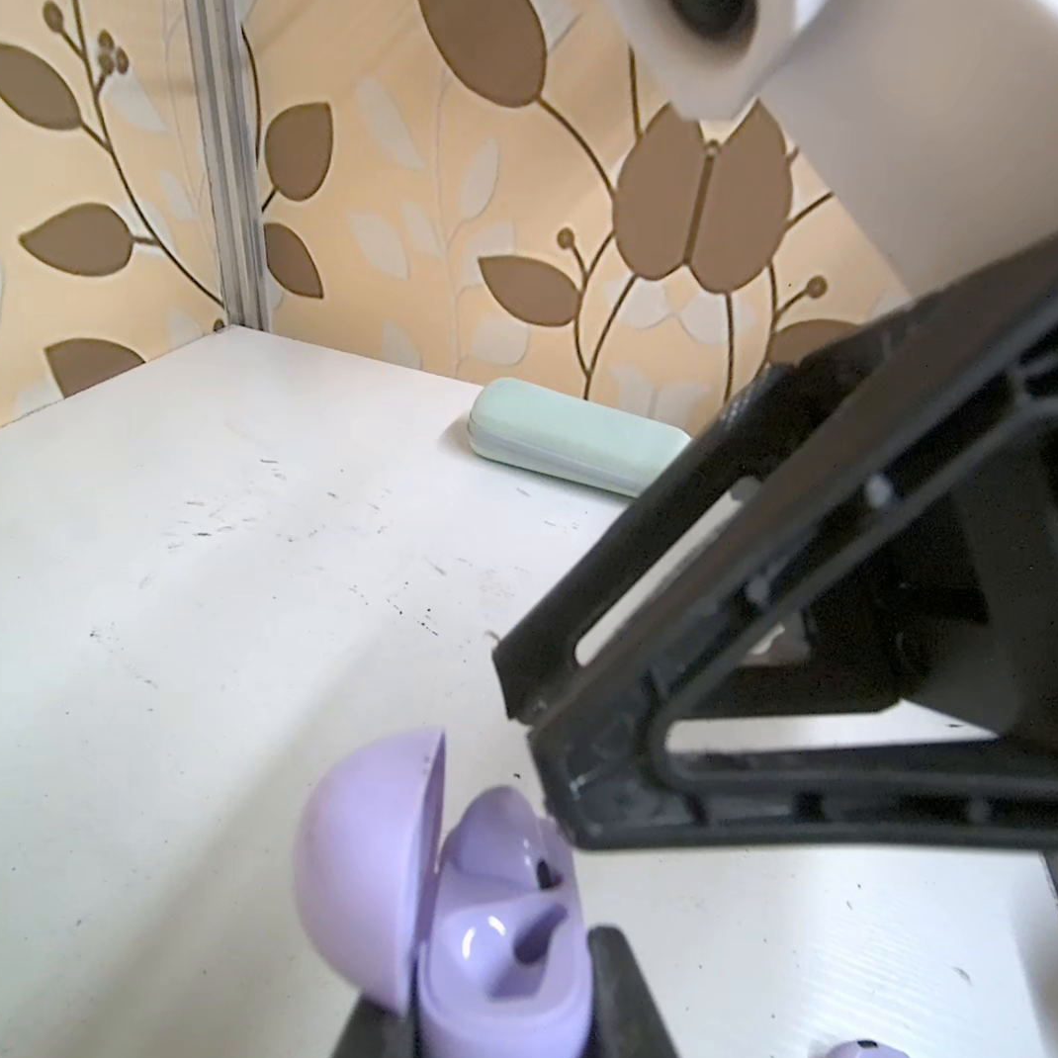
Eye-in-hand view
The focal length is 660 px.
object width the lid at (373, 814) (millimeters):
18
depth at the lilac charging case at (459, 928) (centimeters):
8
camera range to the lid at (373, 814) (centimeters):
9
